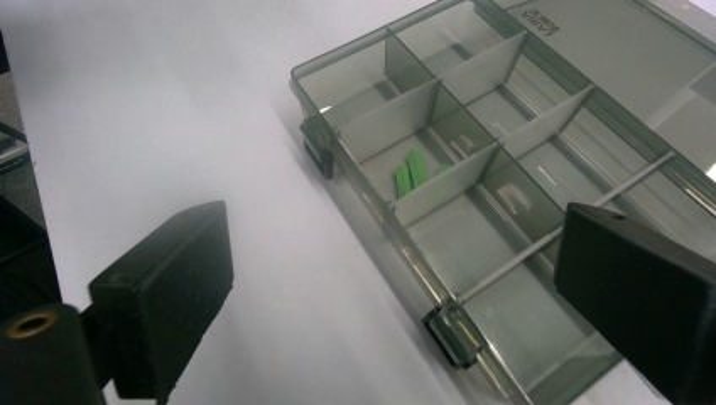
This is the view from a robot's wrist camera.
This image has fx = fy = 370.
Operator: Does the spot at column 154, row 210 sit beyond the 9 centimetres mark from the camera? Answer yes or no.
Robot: Yes.
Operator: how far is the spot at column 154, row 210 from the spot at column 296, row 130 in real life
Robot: ~9.6 centimetres.
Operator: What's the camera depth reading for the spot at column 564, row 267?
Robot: ~9.0 centimetres.
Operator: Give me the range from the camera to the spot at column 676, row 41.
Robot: ~24.9 centimetres.
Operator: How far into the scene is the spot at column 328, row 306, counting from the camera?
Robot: ~18.7 centimetres.
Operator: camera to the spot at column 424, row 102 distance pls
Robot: ~20.2 centimetres.
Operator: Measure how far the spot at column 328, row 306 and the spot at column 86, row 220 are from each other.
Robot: ~15.2 centimetres.
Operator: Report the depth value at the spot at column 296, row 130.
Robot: ~23.3 centimetres.
